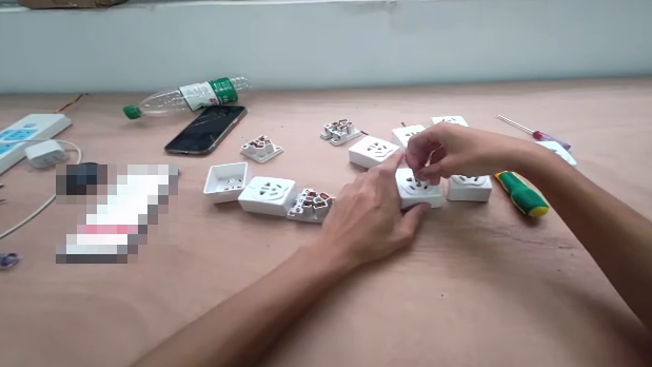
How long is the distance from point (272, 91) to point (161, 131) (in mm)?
243

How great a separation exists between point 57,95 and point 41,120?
20.4 cm

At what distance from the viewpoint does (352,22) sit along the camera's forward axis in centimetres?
53.7

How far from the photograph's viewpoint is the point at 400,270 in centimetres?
35.2

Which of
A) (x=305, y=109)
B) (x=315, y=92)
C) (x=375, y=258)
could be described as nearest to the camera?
(x=375, y=258)

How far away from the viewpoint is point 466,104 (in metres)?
0.563

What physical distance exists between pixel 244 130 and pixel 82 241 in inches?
11.03

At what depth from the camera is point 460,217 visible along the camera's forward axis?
390mm

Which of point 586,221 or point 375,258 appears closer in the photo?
point 586,221

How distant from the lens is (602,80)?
1.980 feet

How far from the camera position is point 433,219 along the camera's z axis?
0.395 metres

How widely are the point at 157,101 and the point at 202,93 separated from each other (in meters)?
0.080

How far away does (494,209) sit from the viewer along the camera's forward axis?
39.1 cm

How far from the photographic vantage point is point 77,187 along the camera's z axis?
49.1cm

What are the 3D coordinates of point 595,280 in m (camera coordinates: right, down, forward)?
(0.248, 0.115, 0.321)

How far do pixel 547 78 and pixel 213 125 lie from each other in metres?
0.676

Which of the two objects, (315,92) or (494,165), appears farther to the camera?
(315,92)

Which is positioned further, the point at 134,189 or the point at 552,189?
the point at 134,189

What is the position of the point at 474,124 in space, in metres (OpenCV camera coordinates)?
(0.244, -0.127, 0.514)

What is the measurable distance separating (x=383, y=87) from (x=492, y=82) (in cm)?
23.3

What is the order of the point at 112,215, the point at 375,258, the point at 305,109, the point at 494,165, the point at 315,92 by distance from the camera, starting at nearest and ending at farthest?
the point at 494,165 → the point at 375,258 → the point at 112,215 → the point at 305,109 → the point at 315,92

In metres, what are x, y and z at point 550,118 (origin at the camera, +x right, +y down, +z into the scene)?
(0.366, -0.138, 0.500)

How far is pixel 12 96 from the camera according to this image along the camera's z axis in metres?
0.769
